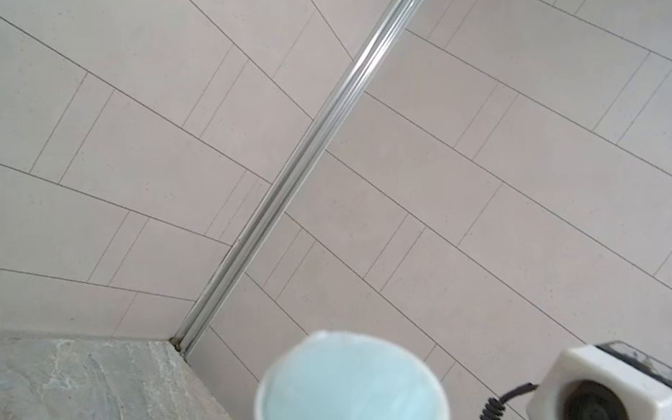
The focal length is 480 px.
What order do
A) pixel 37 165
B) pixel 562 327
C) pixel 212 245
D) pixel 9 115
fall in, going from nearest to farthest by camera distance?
pixel 9 115 → pixel 37 165 → pixel 562 327 → pixel 212 245

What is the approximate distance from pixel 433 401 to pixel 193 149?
2.332ft

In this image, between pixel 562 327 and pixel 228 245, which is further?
pixel 228 245

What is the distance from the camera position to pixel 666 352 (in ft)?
2.06

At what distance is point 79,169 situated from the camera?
609 mm

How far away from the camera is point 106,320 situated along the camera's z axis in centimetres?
75.9

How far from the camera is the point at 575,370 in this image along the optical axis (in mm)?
154

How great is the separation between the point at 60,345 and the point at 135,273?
5.80 inches

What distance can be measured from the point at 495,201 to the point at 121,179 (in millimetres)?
551

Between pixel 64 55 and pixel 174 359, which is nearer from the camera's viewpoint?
pixel 64 55

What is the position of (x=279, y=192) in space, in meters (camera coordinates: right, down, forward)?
(-0.108, -0.025, 0.895)

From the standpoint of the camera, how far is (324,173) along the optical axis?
35.01 inches

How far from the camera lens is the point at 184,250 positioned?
0.81 metres

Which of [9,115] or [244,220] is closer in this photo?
[9,115]

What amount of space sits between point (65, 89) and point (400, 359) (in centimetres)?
59.8

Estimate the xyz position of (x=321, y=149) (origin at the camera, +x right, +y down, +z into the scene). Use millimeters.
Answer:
(-30, -97, 895)

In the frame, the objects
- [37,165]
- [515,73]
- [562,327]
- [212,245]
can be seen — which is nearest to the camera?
[37,165]

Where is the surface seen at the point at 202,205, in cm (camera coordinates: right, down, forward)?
(-22.1, -0.3, 79.1)

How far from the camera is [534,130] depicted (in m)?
0.77

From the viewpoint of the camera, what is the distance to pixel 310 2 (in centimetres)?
74.9

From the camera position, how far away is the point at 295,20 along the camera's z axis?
0.74 metres

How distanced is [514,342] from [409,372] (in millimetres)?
708

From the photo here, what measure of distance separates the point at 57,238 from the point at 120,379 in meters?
0.20
